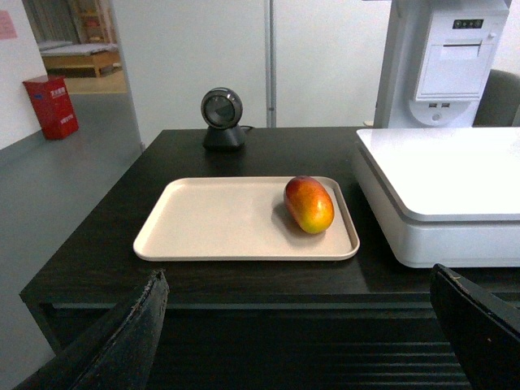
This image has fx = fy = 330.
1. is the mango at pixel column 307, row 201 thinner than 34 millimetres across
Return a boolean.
False
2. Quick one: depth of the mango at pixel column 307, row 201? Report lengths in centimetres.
Roughly 44.4 centimetres from the viewpoint.
